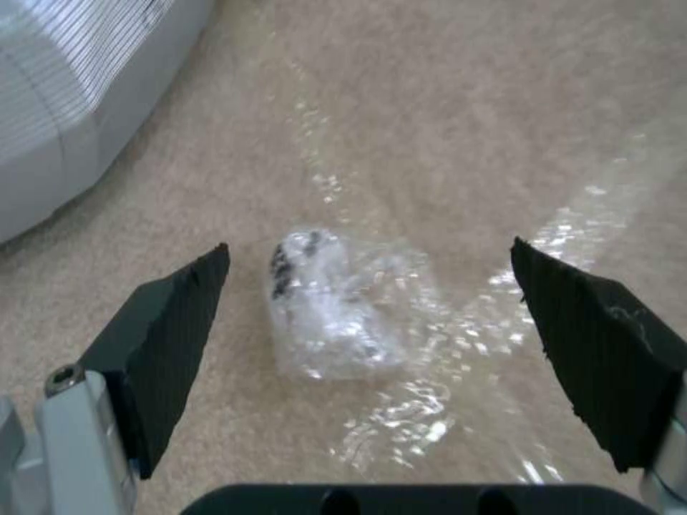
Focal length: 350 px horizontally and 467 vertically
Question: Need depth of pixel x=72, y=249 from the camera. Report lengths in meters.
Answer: approx. 0.280 m

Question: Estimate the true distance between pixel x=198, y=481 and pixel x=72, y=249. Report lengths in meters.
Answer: approx. 0.174 m

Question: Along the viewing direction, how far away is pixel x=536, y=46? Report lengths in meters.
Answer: approx. 0.394 m

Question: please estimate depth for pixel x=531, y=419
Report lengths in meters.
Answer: approx. 0.266 m

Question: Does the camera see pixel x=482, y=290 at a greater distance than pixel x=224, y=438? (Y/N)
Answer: Y

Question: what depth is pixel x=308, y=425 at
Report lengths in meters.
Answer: approx. 0.253 m

